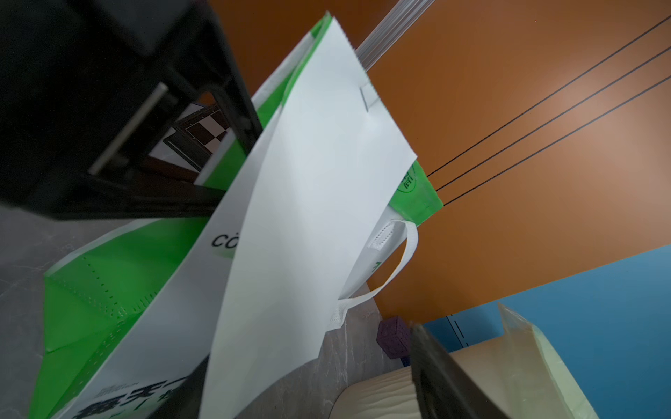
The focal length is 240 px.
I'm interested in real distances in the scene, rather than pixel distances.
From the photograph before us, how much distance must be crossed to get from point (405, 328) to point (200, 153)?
1.785 ft

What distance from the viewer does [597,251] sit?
396 millimetres

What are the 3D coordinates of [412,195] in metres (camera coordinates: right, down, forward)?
(0.066, -0.007, 0.184)

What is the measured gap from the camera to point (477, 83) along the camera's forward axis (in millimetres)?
494

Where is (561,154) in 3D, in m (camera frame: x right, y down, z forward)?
(0.419, -0.083, 0.420)

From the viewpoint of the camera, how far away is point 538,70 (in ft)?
1.436

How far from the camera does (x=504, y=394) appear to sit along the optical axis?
21.8cm

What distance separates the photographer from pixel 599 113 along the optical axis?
393 mm

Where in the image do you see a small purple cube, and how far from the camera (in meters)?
(394, 337), 0.511 meters

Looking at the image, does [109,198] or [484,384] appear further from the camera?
[484,384]

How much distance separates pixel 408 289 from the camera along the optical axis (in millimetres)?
579

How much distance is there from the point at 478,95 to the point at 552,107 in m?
0.123

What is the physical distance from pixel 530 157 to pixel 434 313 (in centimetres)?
36.0

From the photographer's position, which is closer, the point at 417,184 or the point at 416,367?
the point at 416,367

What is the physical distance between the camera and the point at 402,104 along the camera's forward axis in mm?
586

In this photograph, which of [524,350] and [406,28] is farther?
[406,28]

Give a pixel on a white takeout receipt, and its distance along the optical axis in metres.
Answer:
(308, 217), 0.100 metres

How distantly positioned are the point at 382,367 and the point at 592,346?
365mm

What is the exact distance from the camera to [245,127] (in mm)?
83
